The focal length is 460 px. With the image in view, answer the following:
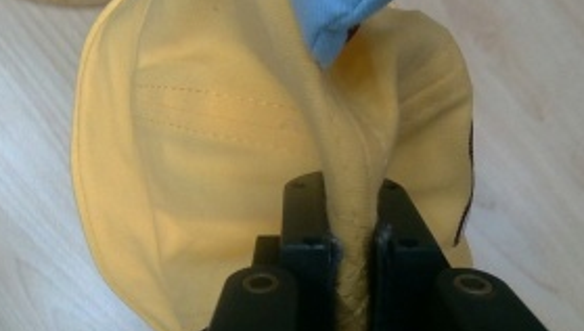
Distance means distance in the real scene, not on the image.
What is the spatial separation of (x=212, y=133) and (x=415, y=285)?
79mm

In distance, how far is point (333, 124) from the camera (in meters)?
0.093

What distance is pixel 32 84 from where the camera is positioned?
9.40 inches

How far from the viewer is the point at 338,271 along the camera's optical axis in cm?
8.5

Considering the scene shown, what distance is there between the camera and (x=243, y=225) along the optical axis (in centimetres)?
13.5

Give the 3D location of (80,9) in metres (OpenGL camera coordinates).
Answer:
(-0.112, 0.082, -0.245)

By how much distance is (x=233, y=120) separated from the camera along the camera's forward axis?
0.433ft

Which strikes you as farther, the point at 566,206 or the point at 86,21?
the point at 566,206

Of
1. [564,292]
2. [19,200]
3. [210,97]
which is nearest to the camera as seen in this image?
[210,97]

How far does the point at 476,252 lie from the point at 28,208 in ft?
0.814

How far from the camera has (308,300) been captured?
7.9 cm

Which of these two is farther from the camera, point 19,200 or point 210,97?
point 19,200

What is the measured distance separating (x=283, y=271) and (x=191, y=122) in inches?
3.01

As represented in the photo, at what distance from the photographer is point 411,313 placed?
78 millimetres

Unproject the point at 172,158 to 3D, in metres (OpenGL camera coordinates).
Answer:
(-0.038, 0.002, -0.144)

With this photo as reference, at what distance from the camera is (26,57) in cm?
24.0

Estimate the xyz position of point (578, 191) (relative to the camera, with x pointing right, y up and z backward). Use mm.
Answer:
(176, -16, -275)

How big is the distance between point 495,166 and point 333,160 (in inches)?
8.30

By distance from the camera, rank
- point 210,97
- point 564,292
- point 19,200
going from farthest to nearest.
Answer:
point 564,292
point 19,200
point 210,97

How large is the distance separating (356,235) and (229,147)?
0.057 meters

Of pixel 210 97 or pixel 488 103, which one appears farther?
pixel 488 103

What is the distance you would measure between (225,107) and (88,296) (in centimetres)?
15.7

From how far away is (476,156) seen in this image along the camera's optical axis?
268mm
